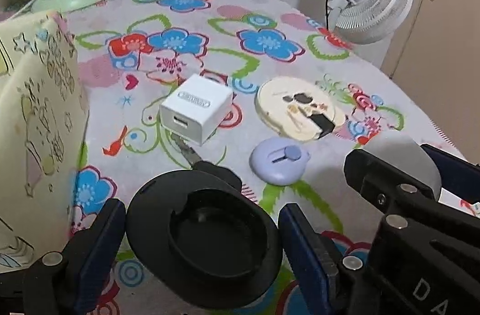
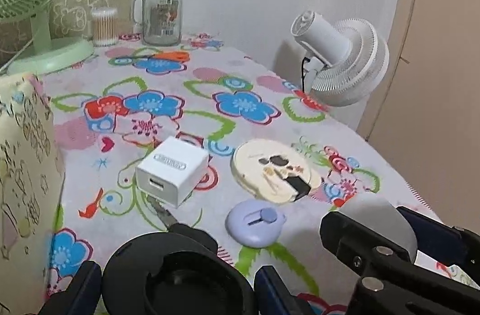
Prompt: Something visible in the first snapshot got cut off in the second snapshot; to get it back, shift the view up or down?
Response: Down

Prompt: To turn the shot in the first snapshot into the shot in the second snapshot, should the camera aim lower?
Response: No

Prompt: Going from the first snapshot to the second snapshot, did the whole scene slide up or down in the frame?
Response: Down

